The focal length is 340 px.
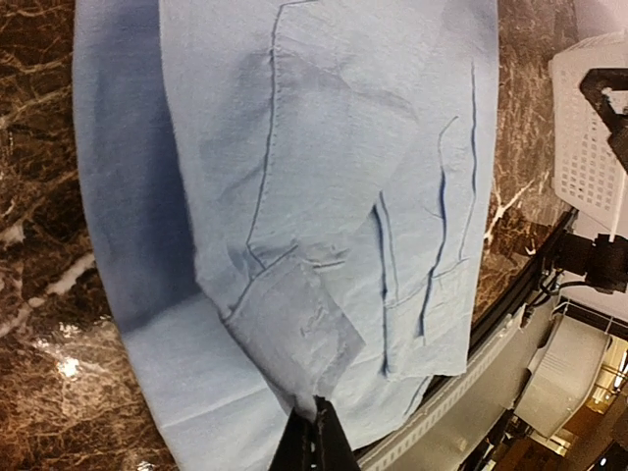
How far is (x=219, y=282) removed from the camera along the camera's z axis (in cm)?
11.4

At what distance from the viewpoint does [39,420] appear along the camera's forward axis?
9.7 centimetres

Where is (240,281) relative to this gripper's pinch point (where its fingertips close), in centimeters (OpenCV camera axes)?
(-2.5, -3.8, 2.5)

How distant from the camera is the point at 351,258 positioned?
16.3 centimetres

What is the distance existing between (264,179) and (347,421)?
0.557 ft

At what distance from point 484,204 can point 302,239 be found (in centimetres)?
16.8

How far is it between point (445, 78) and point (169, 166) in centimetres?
15.8

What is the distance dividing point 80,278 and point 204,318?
0.051m

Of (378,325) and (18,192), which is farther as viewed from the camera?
(378,325)

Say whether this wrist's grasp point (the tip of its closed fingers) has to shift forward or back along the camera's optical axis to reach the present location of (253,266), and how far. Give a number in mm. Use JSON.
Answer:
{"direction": "forward", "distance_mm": 31}

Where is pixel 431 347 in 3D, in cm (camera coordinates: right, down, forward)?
(9.4, 8.2, 23.0)

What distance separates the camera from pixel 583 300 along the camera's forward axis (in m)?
0.600

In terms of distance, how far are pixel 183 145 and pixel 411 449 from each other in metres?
0.384

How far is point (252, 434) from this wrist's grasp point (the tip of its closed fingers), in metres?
0.088

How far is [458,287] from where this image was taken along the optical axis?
23.6 centimetres

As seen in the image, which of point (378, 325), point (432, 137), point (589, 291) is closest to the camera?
point (432, 137)

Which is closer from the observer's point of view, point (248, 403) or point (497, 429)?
point (248, 403)

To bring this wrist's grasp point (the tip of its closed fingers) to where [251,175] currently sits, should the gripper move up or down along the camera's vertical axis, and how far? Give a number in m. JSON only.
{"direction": "up", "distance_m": 0.076}

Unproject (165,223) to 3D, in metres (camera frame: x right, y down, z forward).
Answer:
(-0.049, -0.005, 0.112)

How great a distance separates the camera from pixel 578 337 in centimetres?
59.3

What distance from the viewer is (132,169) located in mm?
100

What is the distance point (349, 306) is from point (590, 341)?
782 mm

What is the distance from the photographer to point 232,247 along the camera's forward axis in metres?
0.119

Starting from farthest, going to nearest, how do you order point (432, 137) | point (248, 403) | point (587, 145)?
1. point (587, 145)
2. point (432, 137)
3. point (248, 403)

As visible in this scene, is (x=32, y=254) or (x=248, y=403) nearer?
(x=32, y=254)

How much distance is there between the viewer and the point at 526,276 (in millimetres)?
392

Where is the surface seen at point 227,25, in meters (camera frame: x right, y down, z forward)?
(-0.027, -0.072, 0.097)
